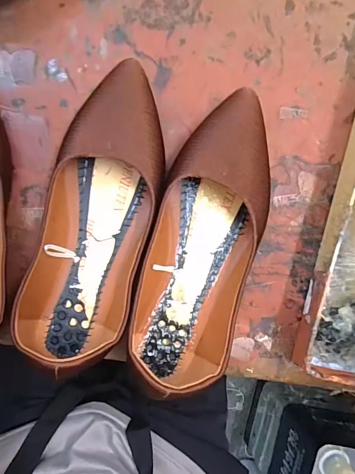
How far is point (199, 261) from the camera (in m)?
0.24
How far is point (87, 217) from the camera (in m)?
0.24
